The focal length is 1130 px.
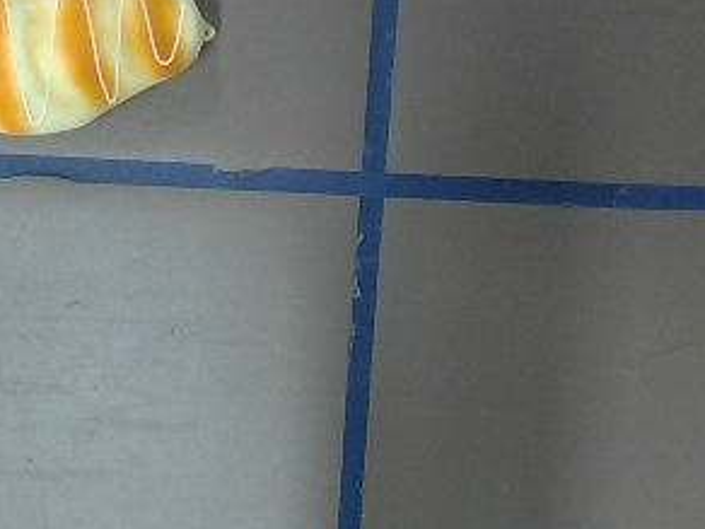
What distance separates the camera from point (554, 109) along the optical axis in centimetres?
46.0

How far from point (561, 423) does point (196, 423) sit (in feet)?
0.506

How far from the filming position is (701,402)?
18.92 inches

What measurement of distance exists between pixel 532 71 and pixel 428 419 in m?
0.147

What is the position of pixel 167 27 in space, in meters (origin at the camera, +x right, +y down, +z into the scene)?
(-0.068, -0.086, 0.418)

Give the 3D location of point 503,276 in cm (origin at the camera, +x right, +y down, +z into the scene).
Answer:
(6.2, 0.5, 46.9)

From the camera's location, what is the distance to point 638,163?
1.524ft

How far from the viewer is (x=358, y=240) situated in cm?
46.4

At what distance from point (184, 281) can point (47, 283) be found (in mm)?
57

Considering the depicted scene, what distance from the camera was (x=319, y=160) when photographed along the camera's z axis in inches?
18.05

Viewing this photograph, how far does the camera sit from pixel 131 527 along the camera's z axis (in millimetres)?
478

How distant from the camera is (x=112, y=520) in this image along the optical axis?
47.7 centimetres

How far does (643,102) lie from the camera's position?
1.511 ft

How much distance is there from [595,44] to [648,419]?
15.6 cm

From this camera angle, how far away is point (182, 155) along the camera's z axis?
45.6cm

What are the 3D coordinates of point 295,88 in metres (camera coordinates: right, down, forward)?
(-0.023, -0.069, 0.454)

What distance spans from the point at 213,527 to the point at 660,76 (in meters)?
0.261

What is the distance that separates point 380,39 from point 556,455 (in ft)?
0.615
